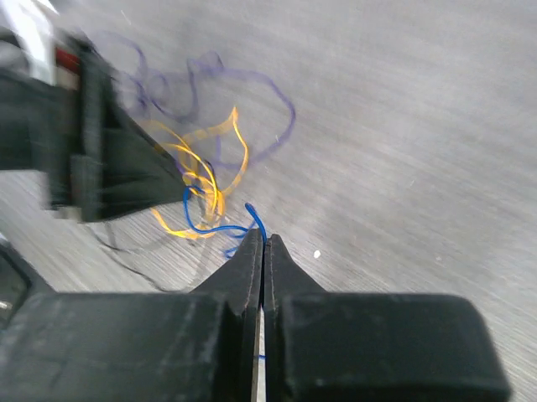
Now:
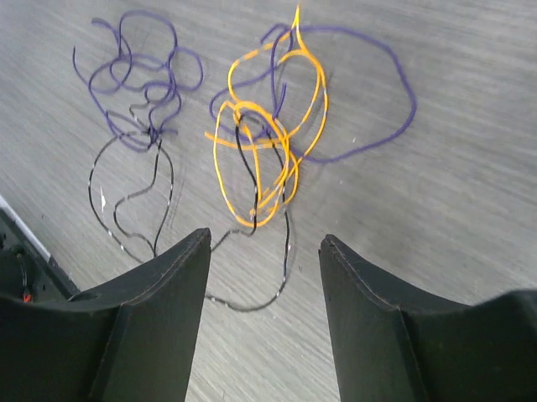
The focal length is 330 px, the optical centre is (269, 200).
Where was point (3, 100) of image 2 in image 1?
out of view
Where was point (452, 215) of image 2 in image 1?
[338, 191]
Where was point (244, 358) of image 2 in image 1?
hidden
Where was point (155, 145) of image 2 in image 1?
hidden
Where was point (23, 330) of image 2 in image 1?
on the gripper
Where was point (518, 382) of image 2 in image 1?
on the gripper
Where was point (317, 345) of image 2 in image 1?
hidden
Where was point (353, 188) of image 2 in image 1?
[274, 173]
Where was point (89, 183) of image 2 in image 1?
hidden
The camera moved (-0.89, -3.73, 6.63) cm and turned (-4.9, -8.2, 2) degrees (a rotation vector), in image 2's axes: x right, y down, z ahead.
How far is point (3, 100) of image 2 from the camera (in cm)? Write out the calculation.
In image 1: out of view, so can't triangulate
Depth ≈ 40.2 cm
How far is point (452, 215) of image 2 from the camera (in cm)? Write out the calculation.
In image 1: (338, 191)
Lens distortion: small
With the camera's turn undone = (338, 191) rotated by (4.9, 8.2, -2) degrees = (389, 158)
Disparity in x = 389 - 452 = -63 px
Pixels from centre = 389 - 269 = 120 px
Depth = (focal length × move right - pixels from centre × move ahead) / disparity = (330 × (-0.89) - 120 × 6.63) / (-63) = (-293.7 - 795.6) / (-63) = -1089.3 / (-63) = 17.3 cm
